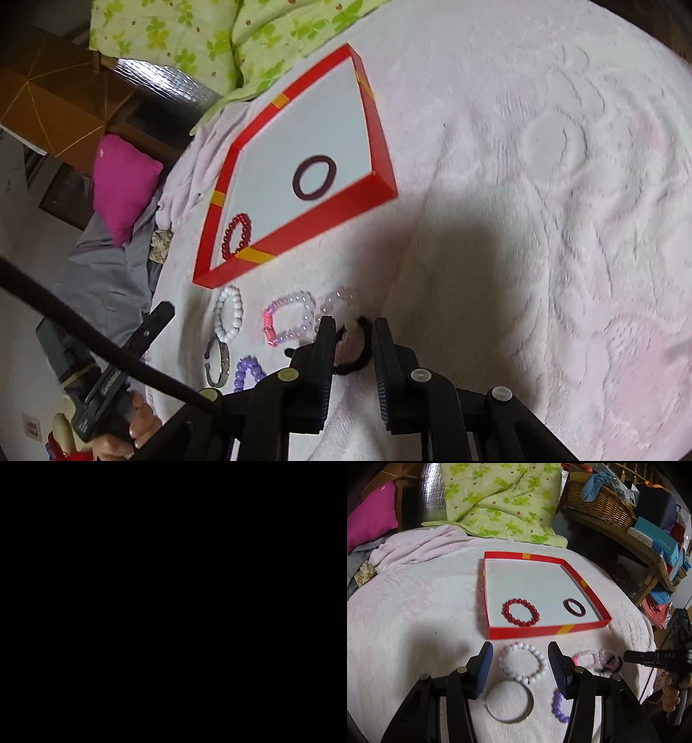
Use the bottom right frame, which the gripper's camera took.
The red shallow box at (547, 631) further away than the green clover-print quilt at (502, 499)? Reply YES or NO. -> NO.
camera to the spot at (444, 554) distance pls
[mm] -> Approximately 395 mm.
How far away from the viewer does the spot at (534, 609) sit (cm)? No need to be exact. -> Approximately 24 cm.
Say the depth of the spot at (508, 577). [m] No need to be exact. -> Approximately 0.31 m.
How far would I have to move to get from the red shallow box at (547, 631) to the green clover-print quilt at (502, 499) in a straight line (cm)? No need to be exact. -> Approximately 82 cm.
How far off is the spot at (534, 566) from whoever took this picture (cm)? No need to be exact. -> Approximately 38 cm.
